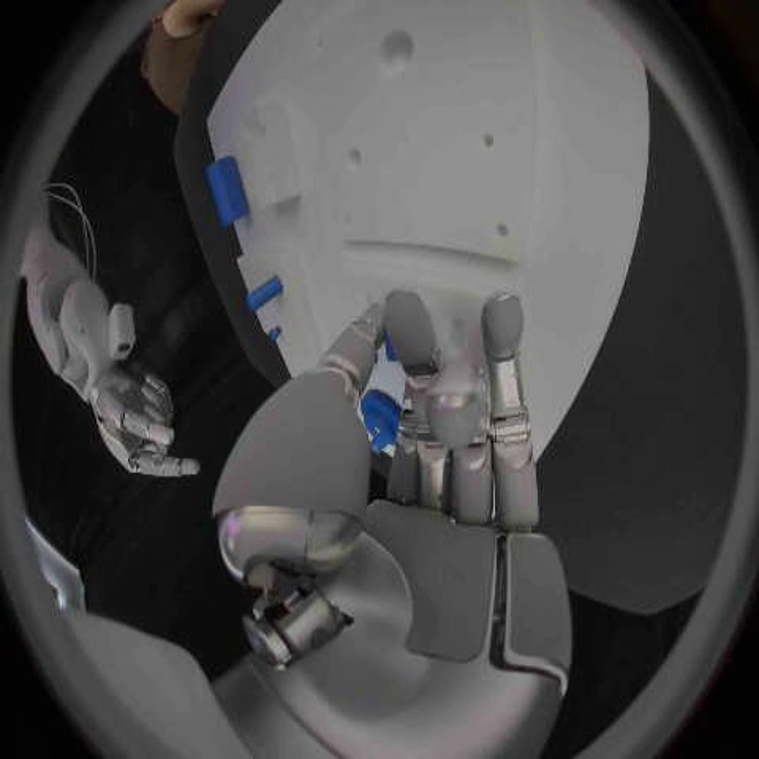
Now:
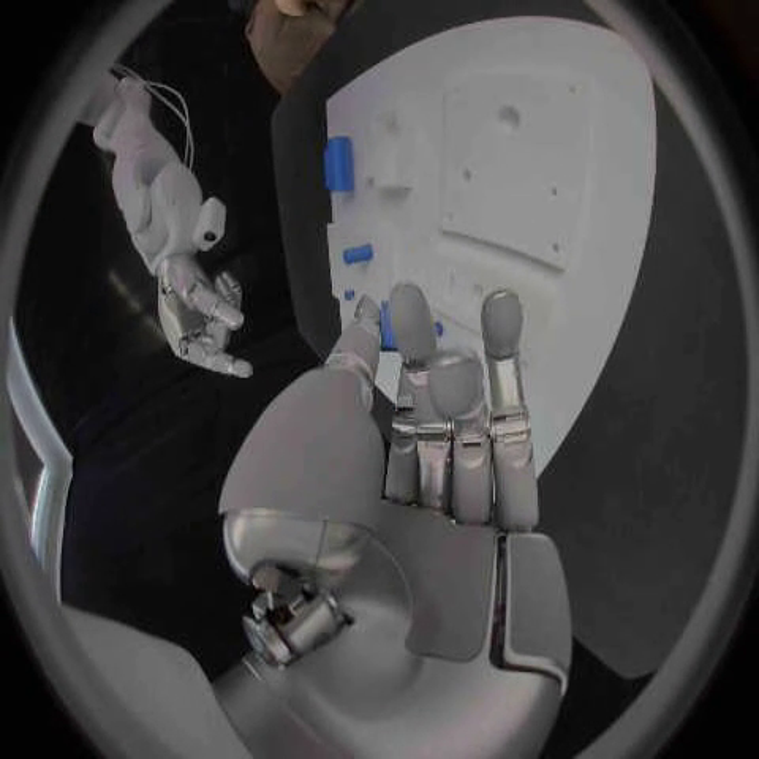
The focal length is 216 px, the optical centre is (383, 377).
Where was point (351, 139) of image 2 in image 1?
[234, 156]
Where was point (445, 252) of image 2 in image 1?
[355, 266]
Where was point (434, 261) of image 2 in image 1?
[346, 281]
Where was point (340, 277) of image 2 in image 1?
[263, 313]
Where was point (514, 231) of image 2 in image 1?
[438, 220]
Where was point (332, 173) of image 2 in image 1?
[219, 203]
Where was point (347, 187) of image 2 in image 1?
[237, 213]
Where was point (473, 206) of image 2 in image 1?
[374, 198]
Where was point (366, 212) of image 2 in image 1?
[266, 237]
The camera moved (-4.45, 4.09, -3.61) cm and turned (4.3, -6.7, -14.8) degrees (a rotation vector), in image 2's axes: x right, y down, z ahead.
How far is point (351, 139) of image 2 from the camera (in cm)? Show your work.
In image 1: (234, 156)
Lens distortion: too large to triangulate
Estimated depth: about 21.4 cm
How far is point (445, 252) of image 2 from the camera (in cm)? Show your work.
In image 1: (355, 266)
Lens distortion: too large to triangulate
Estimated depth: about 18.2 cm
